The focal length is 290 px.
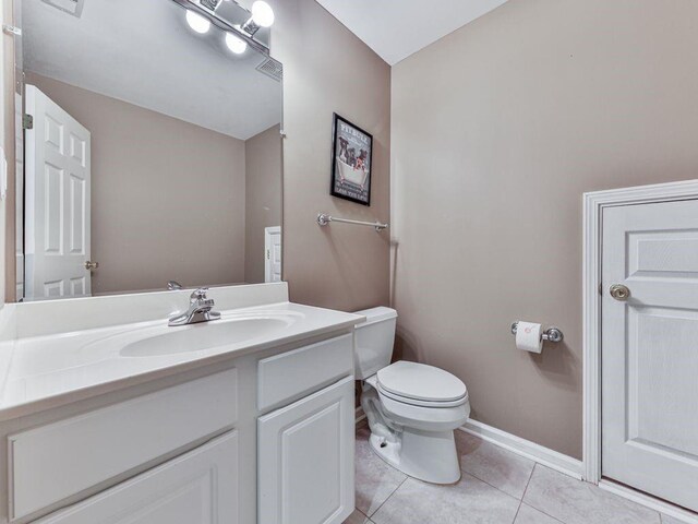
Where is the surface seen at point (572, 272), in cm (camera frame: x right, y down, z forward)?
(104, 5, 137)

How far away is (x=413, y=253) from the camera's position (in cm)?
193

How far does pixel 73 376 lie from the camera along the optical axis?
1.81 ft

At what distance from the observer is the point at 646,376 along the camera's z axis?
1217 millimetres

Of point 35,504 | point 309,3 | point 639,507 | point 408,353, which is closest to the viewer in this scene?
point 35,504

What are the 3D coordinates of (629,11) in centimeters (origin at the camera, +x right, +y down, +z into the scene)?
(117, -104, 122)

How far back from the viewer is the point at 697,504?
3.69 feet

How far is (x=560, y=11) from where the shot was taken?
1.39 metres

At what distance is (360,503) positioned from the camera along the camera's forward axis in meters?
1.23

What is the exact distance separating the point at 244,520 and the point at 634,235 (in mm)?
1723

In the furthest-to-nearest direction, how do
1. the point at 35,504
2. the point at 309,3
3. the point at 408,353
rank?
1. the point at 408,353
2. the point at 309,3
3. the point at 35,504

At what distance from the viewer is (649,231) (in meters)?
1.19

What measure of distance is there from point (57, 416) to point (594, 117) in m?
2.00

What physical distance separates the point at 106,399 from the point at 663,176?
1896 mm

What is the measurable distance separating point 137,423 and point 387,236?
1675 millimetres

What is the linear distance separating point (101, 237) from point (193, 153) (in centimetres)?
45

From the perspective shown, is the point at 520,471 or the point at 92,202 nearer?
the point at 92,202

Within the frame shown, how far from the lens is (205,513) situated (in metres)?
0.69

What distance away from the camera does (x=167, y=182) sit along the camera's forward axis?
1100 mm

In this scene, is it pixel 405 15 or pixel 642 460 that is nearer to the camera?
pixel 642 460

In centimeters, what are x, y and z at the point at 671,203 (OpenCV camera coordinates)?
(125, -23, 114)

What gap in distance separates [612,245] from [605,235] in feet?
0.16
